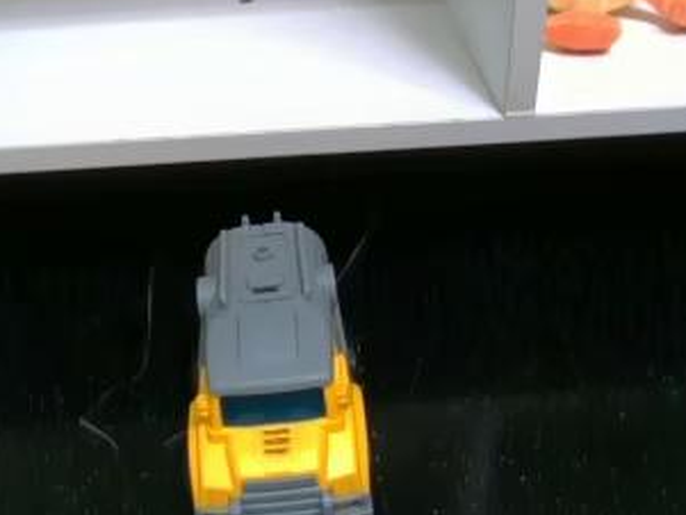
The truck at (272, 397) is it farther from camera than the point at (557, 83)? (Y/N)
N

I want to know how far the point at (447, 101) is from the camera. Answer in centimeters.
30.6 cm

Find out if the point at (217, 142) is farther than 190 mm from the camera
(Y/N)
Y

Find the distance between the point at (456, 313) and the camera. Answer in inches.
13.4 in

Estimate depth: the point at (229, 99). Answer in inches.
12.4 in

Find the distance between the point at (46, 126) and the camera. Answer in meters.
0.301 m

